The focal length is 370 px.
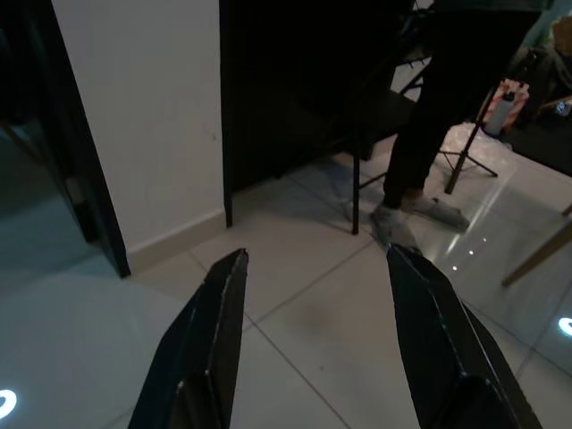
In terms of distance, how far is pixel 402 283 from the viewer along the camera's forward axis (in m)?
0.095

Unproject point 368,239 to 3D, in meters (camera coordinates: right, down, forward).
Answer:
(0.269, 0.086, 1.210)

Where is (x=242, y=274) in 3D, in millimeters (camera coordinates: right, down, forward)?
(-12, 17, 99)

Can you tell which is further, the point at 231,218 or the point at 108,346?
the point at 231,218

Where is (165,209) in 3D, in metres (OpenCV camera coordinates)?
(-0.330, -0.012, 0.990)

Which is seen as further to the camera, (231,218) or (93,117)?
(231,218)

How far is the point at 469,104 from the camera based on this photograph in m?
0.980

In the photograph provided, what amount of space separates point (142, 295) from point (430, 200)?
39.75 inches

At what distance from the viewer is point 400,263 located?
97 millimetres

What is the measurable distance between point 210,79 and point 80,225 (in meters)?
0.550

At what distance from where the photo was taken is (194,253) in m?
1.076

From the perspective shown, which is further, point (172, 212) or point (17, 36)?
point (172, 212)

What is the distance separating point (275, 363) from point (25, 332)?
22.99 inches

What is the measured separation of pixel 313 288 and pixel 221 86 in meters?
0.587

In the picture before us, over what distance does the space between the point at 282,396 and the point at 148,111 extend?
0.699 meters

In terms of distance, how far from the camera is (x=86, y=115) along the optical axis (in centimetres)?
73.8

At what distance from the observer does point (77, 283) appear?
3.117ft

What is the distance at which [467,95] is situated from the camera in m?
0.947

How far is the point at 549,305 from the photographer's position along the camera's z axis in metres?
1.110

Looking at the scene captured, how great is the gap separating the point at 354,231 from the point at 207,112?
60.9cm

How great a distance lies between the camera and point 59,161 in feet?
2.925
